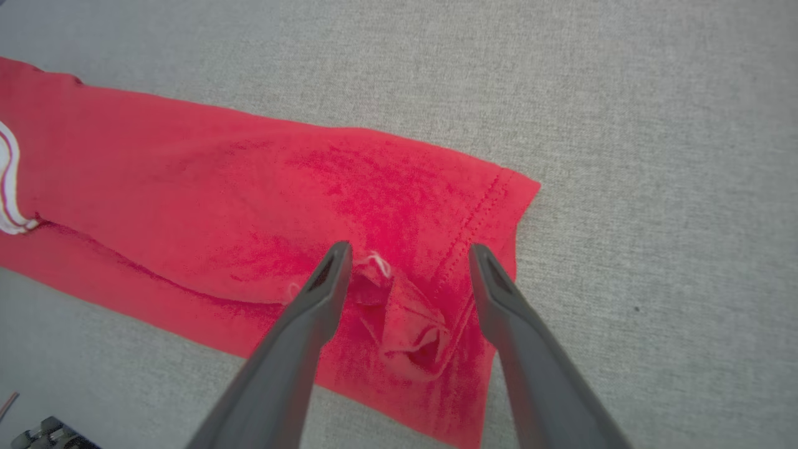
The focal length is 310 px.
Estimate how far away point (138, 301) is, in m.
0.170
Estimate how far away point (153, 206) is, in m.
0.174
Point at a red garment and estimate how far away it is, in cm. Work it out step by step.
Location: (195, 200)
Opposite edges: (216, 348), (271, 118)
Size in the image = √((271 − 216)² + (348 − 118)²) = 236 px
Physical size ≈ 12.6 cm
Distance from the camera = focal length × physical size / size in the image = 310 × 12.6 / 236 = 16.6 cm
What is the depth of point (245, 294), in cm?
15.1
